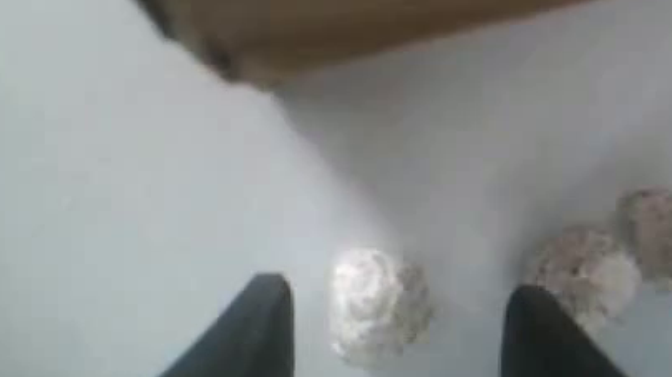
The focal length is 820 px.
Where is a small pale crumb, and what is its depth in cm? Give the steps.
Location: (589, 273)
Edges: (547, 242), (627, 304)
Apparent span = √((627 - 547)² + (304 - 242)²) = 101 px
True span ≈ 1.6 cm
Distance = focal length · true span / apparent span = 820 · 1.6 / 101 = 13.0 cm
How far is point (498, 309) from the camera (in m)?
0.142
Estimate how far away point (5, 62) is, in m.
0.131
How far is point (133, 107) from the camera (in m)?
0.133
